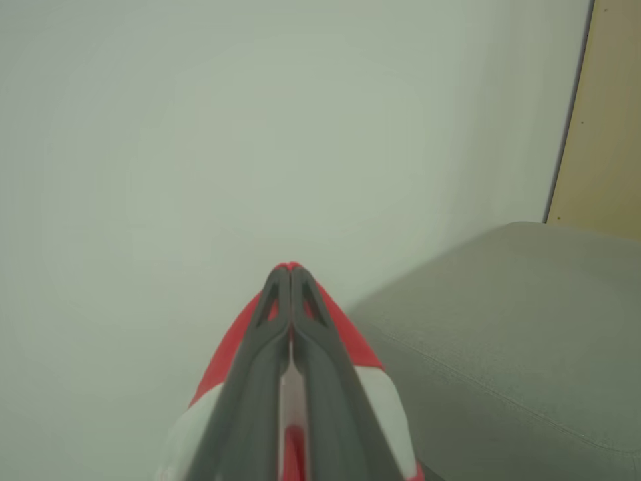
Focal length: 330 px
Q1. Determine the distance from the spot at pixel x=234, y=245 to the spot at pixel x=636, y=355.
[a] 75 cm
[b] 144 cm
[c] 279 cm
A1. a

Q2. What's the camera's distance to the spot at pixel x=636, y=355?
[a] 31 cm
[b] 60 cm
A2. b

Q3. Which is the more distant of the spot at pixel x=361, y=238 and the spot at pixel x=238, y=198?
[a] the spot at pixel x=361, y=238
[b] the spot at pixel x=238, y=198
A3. a

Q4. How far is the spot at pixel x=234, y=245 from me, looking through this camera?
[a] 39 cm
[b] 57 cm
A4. b

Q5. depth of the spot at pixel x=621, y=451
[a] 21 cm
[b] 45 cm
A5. b

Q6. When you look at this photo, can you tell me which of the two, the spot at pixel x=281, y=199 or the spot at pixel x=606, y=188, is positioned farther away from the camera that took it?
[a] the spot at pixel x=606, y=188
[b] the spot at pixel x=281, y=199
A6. a

